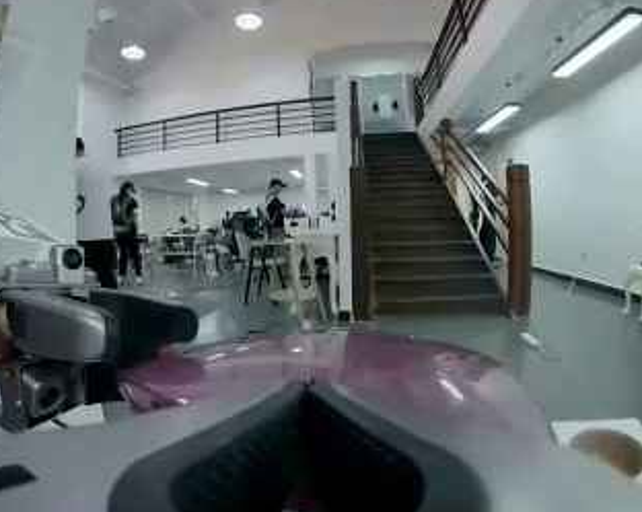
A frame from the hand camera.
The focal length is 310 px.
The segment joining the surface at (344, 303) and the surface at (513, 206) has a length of 1.66 m.
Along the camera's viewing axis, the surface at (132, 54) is 6.01 m out.
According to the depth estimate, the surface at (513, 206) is 2.36 m from the camera.
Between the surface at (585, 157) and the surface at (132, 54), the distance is 9.16 m.
